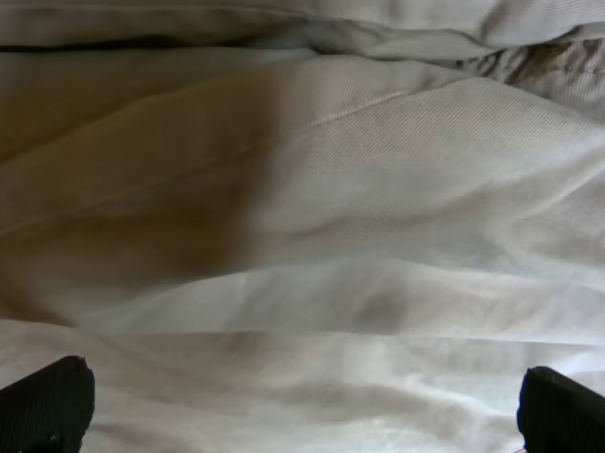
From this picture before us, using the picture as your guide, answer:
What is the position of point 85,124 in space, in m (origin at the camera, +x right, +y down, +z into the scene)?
(-0.065, -0.031, 0.134)

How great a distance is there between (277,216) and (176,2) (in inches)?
2.75

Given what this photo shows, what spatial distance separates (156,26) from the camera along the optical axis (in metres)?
0.132

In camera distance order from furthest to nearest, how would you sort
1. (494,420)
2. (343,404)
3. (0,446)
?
(494,420) > (343,404) > (0,446)

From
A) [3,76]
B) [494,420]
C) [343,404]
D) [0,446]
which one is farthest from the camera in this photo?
[494,420]

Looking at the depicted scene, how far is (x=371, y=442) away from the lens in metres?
0.213

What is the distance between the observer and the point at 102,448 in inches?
7.44

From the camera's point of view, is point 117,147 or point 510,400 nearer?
point 117,147

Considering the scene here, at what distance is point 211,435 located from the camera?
196mm

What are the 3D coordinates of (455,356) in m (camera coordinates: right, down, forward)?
(0.069, 0.059, 0.201)

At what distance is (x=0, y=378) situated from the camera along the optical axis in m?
0.165

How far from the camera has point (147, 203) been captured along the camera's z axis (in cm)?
14.6

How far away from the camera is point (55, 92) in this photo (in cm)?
13.2

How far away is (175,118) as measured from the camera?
0.449 ft

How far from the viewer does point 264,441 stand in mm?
202

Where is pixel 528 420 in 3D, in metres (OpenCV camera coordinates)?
(0.047, 0.041, 0.092)

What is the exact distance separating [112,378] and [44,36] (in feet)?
0.404

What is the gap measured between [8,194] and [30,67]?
0.127 ft

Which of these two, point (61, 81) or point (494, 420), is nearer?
point (61, 81)

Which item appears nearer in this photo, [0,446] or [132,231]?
[0,446]

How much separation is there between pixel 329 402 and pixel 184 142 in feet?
0.421

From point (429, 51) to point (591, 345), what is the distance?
16.4 centimetres

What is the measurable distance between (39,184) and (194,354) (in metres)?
0.083
